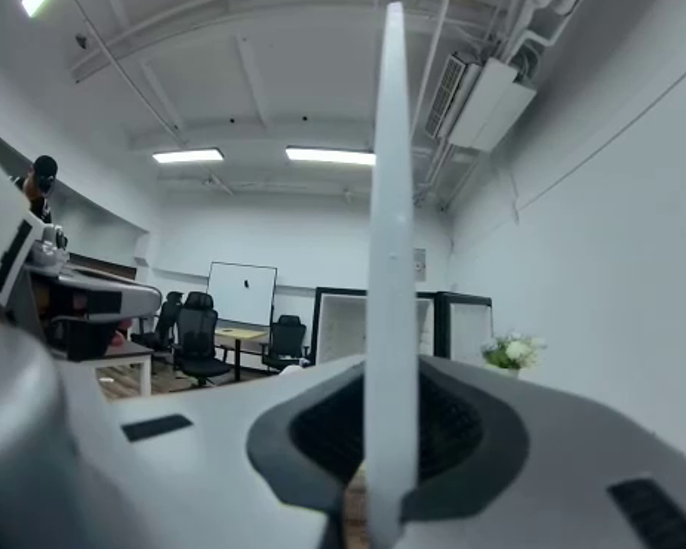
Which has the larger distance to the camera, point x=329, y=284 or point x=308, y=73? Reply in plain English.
For point x=329, y=284 versus point x=308, y=73, the deeper object is point x=329, y=284.
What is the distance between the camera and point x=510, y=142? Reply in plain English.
The camera depth at point x=510, y=142 is 1.69 m.
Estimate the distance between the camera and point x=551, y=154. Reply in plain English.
The depth of point x=551, y=154 is 1.15 m.
